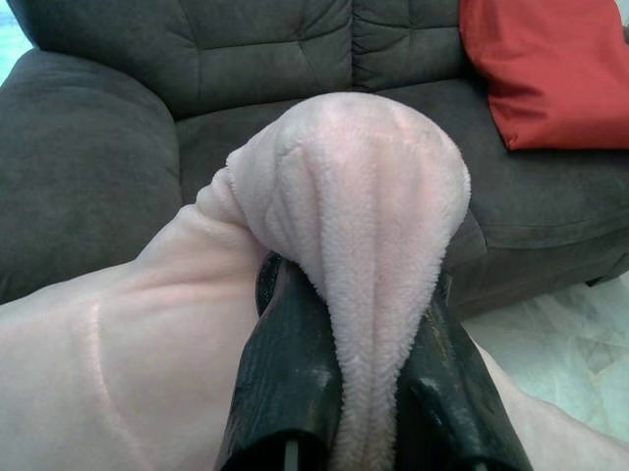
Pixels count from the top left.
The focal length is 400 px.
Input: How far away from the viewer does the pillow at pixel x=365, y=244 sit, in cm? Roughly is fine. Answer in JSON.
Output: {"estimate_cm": 6}
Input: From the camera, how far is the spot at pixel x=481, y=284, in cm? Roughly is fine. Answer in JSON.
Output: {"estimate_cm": 76}
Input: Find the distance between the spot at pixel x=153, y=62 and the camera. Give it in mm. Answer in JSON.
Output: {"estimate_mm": 792}
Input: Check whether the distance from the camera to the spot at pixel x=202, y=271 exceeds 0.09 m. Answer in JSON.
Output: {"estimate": true}
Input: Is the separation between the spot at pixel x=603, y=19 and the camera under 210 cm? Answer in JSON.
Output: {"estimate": true}
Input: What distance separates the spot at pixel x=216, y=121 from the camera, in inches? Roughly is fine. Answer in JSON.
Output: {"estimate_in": 33}
